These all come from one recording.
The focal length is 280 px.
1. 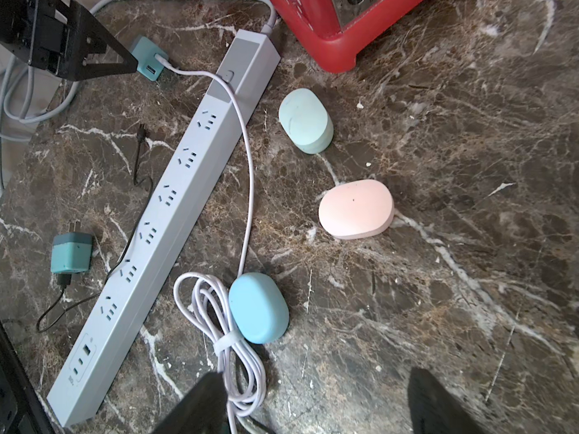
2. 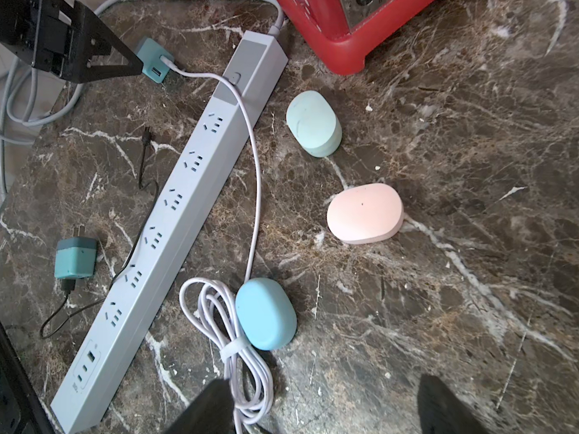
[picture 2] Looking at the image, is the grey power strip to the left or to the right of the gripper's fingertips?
left

